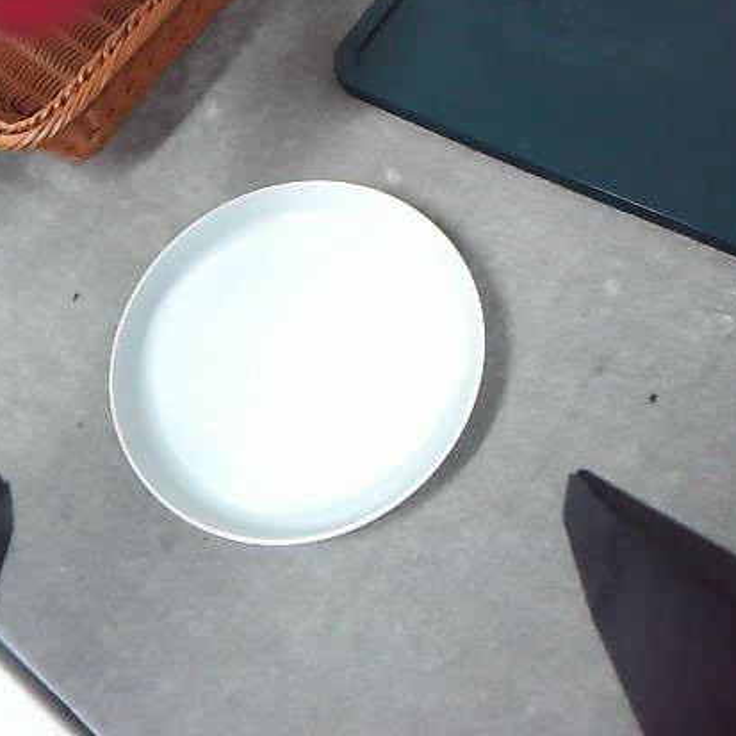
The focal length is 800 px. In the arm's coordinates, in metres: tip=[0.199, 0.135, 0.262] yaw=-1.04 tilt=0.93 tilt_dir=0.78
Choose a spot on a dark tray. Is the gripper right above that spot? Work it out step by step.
Dark tray: at (656, 68)
Spot straight below the gripper: (473, 668)
Error right in the image ≈ 0.121 m
Error up in the image ≈ 0.272 m
Image right, in the arm's axes = (cos(yaw), sin(yaw)) = (cos(-1.04), sin(-1.04)) = (0.506, -0.862)
Image up, in the arm's axes = (-sin(yaw), cos(yaw)) = (0.862, 0.506)
Move = error right × image right + error up × image up = 0.121 × (0.506, -0.862) + 0.272 × (0.862, 0.506) = (0.296, 0.033) m
New position = tip + move = (0.199, 0.135) + (0.296, 0.033) = (0.495, 0.168) m
Length of the move = √(0.296² + 0.033²) = 0.298 m
Lined up (within 0.02 m)? 0.298 ≥ 0.02, so no
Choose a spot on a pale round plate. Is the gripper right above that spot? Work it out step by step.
Pale round plate: at (300, 344)
Spot straight below the gripper: (473, 668)
Error right in the image ≈ -0.067 m
Error up in the image ≈ 0.146 m
Image right, in the arm's axes = (cos(yaw), sin(yaw)) = (cos(-1.04), sin(-1.04)) = (0.506, -0.862)
Image up, in the arm's axes = (-sin(yaw), cos(yaw)) = (0.862, 0.506)
Move = error right × image right + error up × image up = -0.067 × (0.506, -0.862) + 0.146 × (0.862, 0.506) = (0.092, 0.132) m
New position = tip + move = (0.199, 0.135) + (0.092, 0.132) = (0.291, 0.267) m
Length of the move = √(0.092² + 0.132²) = 0.161 m
Lined up (within 0.02 m)? 0.161 ≥ 0.02, so no
